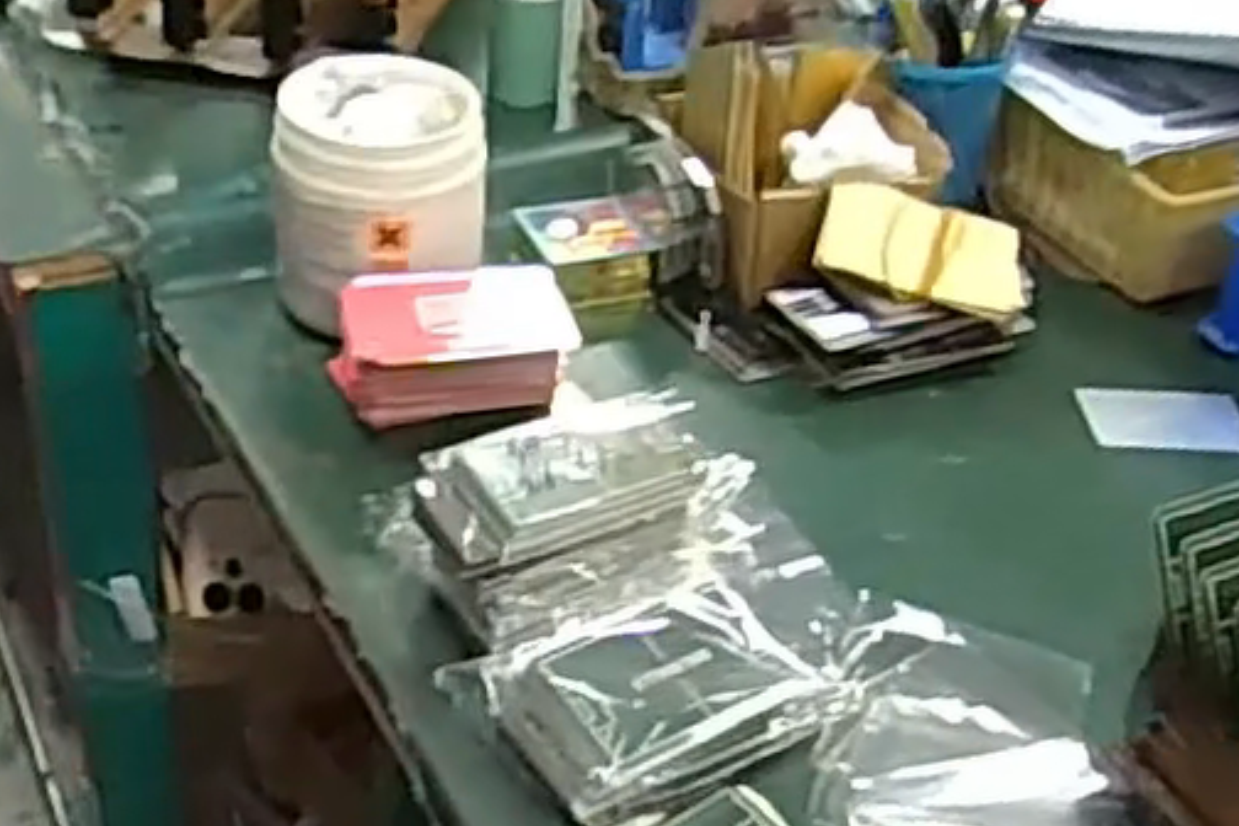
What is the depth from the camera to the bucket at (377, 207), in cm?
73.4
